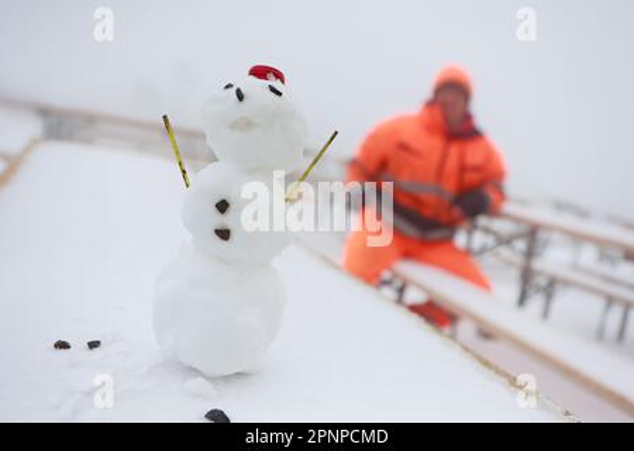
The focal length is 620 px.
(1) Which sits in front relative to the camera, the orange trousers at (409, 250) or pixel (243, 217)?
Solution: Pixel (243, 217).
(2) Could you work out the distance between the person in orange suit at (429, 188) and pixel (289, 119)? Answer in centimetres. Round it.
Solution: 164 cm.
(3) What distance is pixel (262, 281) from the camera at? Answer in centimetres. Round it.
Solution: 122 cm.
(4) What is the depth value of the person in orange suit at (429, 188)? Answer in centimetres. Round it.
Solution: 272 cm.
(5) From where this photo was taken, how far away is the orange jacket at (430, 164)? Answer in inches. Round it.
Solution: 107 in.
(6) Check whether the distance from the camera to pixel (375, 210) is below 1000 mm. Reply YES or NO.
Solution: NO.
